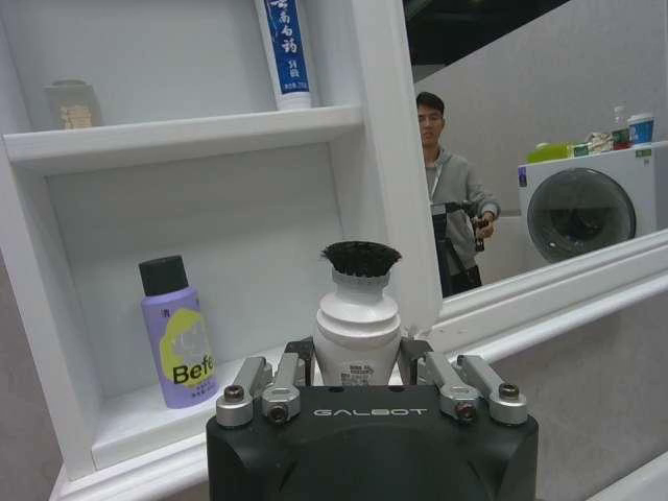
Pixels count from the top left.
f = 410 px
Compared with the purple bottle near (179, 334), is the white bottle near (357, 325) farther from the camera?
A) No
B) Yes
A
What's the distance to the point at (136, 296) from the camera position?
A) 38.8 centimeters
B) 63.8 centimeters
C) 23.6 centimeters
A
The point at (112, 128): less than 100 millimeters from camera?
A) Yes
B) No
B
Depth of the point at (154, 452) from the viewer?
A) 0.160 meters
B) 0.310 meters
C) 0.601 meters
B
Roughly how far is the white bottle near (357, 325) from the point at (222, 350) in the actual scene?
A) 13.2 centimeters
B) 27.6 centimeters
B
